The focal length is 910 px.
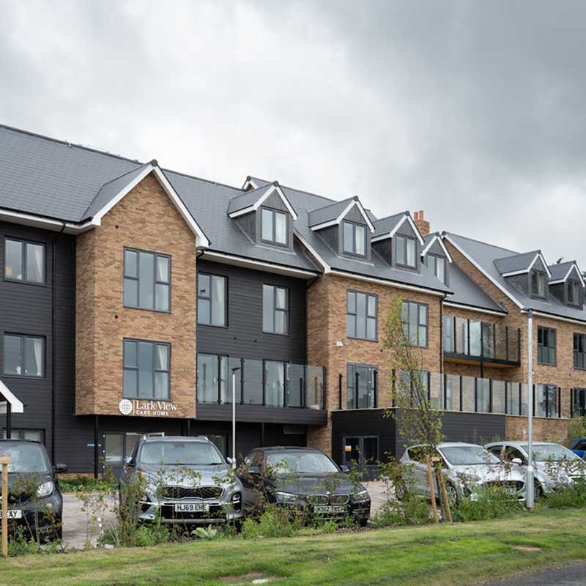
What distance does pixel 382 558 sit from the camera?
36.5 ft

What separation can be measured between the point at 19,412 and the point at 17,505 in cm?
1248

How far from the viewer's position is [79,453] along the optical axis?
2631 cm

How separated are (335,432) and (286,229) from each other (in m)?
7.36

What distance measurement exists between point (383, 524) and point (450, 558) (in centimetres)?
384

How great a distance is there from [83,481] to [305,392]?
920cm

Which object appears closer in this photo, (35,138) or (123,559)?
(123,559)

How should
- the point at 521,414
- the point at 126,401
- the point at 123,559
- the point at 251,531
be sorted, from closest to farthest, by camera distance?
the point at 123,559
the point at 251,531
the point at 126,401
the point at 521,414

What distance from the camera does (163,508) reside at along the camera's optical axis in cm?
1433

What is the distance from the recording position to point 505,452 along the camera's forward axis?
69.8ft

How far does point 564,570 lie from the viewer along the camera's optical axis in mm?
11273

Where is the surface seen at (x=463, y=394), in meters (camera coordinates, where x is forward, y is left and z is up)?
(34.84, -6.49, -3.87)

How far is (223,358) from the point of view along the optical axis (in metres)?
29.6

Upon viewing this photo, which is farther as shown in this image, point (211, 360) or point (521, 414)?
point (521, 414)

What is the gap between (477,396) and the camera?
3556cm

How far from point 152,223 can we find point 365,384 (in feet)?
34.2

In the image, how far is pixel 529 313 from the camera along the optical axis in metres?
19.7

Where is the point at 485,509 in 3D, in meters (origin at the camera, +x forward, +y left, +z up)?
(15.76, -3.31, -3.73)

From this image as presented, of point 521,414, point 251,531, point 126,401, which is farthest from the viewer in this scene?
point 521,414

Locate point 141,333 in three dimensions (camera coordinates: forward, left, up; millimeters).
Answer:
(27031, 4494, -1202)

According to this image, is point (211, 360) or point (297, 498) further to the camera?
point (211, 360)

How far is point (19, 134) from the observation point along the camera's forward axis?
28.6 metres

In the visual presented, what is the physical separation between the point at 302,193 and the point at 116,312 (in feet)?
44.5
